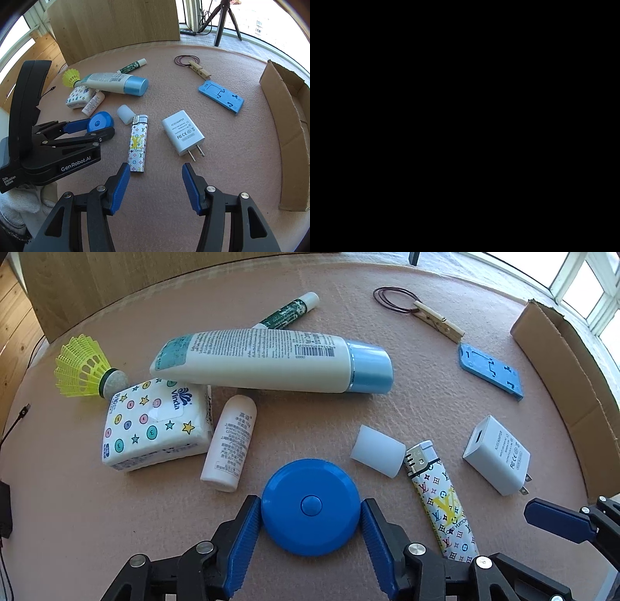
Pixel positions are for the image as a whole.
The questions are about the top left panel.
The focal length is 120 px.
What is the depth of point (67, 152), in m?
0.091
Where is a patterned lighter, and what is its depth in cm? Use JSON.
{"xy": [137, 141], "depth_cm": 15.4}
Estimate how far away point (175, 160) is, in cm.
14.5
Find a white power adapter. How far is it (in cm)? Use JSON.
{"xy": [183, 133], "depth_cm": 13.4}
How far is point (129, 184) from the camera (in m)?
0.143
